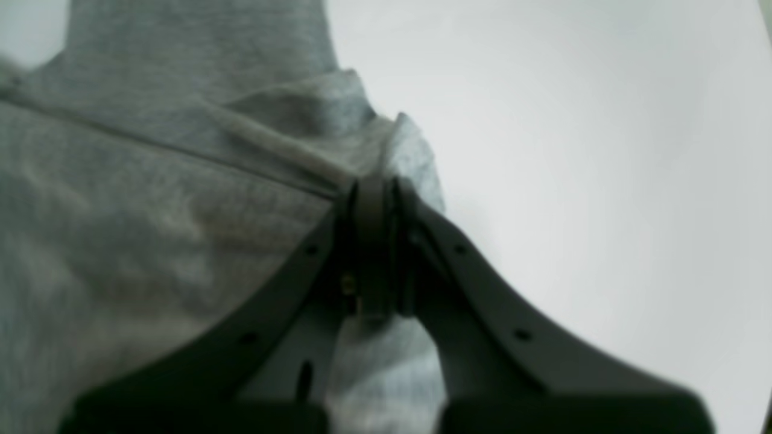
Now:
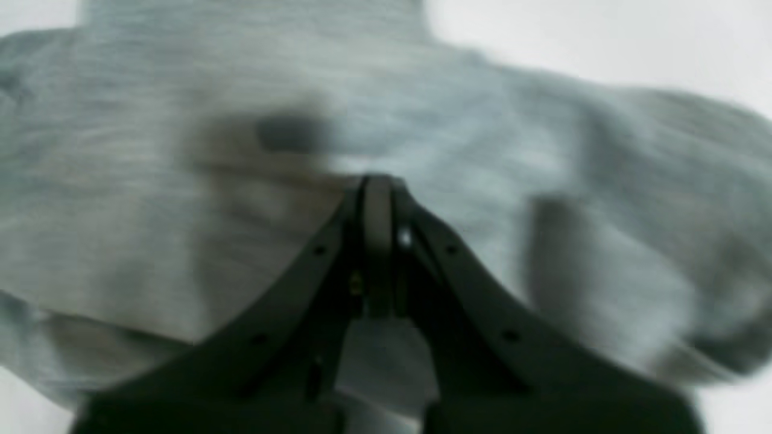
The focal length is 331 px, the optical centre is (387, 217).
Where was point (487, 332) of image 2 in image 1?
on the gripper
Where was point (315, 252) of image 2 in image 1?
on the gripper
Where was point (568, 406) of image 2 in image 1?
on the gripper
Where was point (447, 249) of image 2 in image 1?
on the gripper
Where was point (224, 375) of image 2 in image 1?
on the gripper
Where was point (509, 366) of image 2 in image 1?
on the gripper
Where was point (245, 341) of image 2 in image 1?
on the gripper
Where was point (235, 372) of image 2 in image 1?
on the gripper
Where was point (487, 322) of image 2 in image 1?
on the gripper
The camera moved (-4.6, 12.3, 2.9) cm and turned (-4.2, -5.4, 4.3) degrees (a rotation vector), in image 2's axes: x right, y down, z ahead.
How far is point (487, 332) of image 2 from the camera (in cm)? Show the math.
Match in image 1: it moves with the camera, so can't triangulate
Estimated depth: about 5.9 cm
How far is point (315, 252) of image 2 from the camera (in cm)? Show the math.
Match in image 1: it moves with the camera, so can't triangulate
Estimated depth: about 8.6 cm
